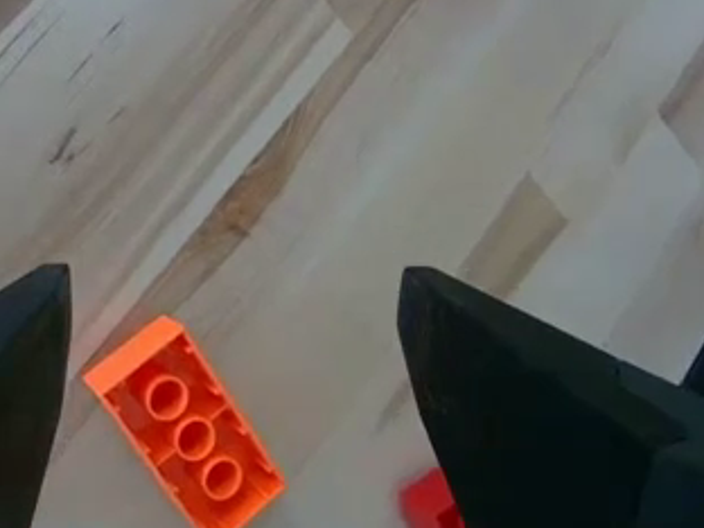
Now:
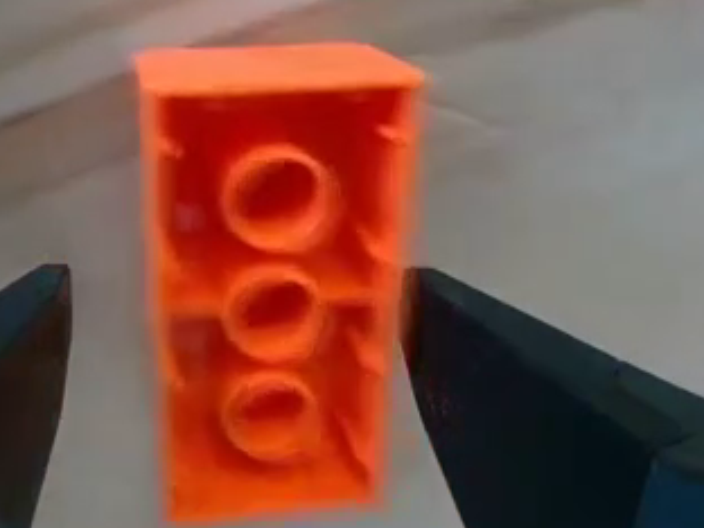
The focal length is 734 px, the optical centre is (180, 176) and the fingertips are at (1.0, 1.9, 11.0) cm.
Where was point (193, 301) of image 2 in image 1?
[162, 454]
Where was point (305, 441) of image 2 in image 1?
[241, 479]
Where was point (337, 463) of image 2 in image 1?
[261, 478]
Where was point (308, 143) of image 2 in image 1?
[164, 370]
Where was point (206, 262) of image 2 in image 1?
[158, 436]
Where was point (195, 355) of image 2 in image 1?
[171, 479]
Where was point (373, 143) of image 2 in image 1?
[187, 355]
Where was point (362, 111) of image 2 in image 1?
[175, 346]
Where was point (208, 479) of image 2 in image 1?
[215, 522]
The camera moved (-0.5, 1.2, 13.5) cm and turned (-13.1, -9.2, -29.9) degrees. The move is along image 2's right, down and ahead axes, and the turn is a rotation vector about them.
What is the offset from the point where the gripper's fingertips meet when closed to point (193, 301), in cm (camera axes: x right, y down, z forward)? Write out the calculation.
Match in image 1: (162, 454)
Lens distortion: too large to triangulate
Depth: about 9.4 cm
Right of the camera = (x - centre x) * depth / focal length = (193 - 180) * 9.4 / 734 = 0.2 cm
Down from the camera = (y - centre y) * depth / focal length = (301 - 176) * 9.4 / 734 = 1.6 cm
From the fingertips = (right, down, depth) - fingertips = (0.2, 1.6, 9.4) - (1.0, 1.9, 11.0) = (-0.8, -0.3, -1.6) cm
Is that point where the fingertips would close? yes
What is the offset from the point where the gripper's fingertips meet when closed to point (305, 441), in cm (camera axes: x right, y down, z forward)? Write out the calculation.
Match in image 1: (241, 479)
Lens distortion: small
Corrected for the turn = (241, 479) rotated by (13.1, 9.2, 29.9) degrees = (239, 325)
Shift in y = 325 - 441 = -116 px
Pixels from centre = 325 - 176 = 149 px
Depth = (focal length * move down - pixels from centre * move ahead) / shift = (734 * 1.2 - 149 * 13.5) / (-116) = (880.8 - 2011.5) / (-116) = -1130.7 / (-116) = 9.7 cm
Right of the camera = (x - centre x) * depth / focal length = (305 - 180) * 9.7 / 734 = 1.7 cm
Down from the camera = (y - centre y) * depth / focal length = (441 - 176) * 9.7 / 734 = 3.5 cm
From the fingertips = (right, down, depth) - fingertips = (1.7, 3.5, 9.7) - (1.0, 1.9, 11.0) = (0.7, 1.6, -1.3) cm
Is that point where the fingertips would close? maybe
